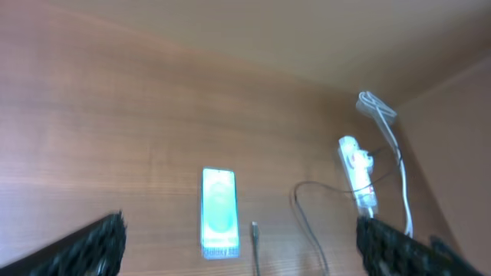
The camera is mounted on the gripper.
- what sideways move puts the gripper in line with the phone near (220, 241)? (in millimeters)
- Left 45mm.
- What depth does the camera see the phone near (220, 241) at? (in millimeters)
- 438mm.
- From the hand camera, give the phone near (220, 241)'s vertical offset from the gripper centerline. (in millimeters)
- Down 283mm.
